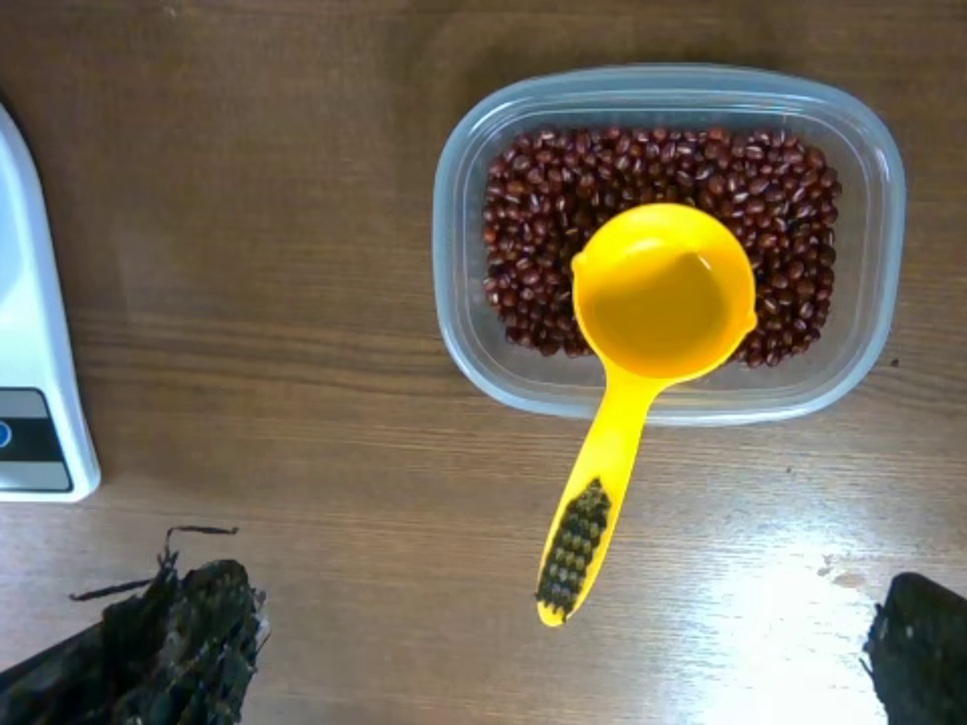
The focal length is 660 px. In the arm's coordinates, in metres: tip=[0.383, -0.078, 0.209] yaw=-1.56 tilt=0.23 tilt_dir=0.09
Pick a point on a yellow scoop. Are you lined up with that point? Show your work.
Yellow scoop: pixel (651, 331)
Spot straight below the gripper: (584, 358)
Error right in the picture ≈ 0.024 m
Error up in the picture ≈ 0.018 m
Picture right, in the arm's axes = (cos(yaw), sin(yaw)) = (cos(-1.56), sin(-1.56)) = (0.011, -1.000)
Picture up, in the arm's axes = (-sin(yaw), cos(yaw)) = (1.000, 0.011)
Move = error right × picture right + error up × picture up = 0.024 × (0.011, -1.000) + 0.018 × (1.000, 0.011) = (0.018, -0.024) m
Goal = tip + move = (0.383, -0.078) + (0.018, -0.024) = (0.401, -0.102) m
Distance to move = √(0.018² + (-0.024)²) = 0.030 m
Lined up (within 0.02 m)? 0.030 ≥ 0.02, so no
